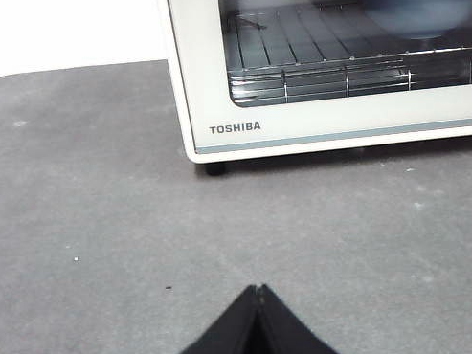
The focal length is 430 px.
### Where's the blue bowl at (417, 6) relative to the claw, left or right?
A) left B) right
B

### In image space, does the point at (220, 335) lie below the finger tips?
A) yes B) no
A

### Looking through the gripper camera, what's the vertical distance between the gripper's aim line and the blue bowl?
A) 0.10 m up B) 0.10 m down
A

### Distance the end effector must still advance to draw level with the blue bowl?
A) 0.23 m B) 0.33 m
A

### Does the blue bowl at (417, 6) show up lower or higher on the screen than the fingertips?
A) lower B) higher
B

